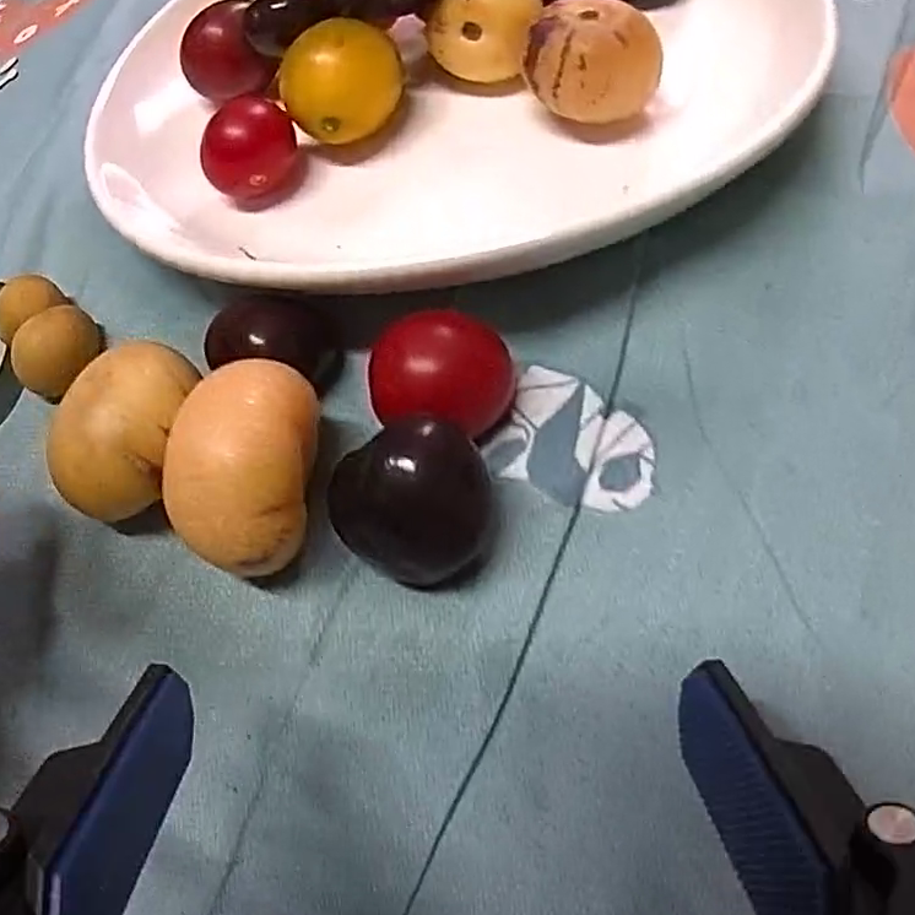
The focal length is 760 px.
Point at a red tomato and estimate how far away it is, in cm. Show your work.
Position in the image: (439, 363)
Opposite edges: (370, 359), (514, 381)
Apparent span = sqrt((514 - 370)**2 + (381 - 359)**2) = 146 px
Physical span ~ 3.1 cm
Distance = focal length * physical span / apparent span = 760 * 3.1 / 146 = 16.1 cm
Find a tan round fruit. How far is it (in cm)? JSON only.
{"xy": [113, 420], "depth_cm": 15.9}
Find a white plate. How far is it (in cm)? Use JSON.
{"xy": [481, 187], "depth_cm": 20.0}
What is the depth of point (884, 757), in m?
0.122
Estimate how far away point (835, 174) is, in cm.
18.3
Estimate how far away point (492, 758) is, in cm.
14.0
